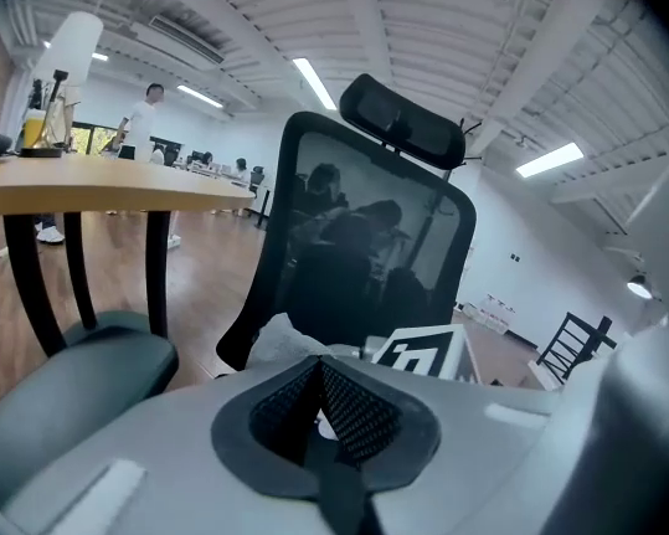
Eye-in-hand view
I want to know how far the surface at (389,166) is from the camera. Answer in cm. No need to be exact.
39 centimeters.
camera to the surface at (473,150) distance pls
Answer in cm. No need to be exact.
255 centimeters.
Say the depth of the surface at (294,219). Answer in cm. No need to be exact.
31 centimeters.
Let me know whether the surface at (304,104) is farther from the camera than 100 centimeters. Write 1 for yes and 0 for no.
1
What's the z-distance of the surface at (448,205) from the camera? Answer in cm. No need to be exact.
43 centimeters.
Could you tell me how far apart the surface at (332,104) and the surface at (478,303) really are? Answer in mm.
4230 millimeters.
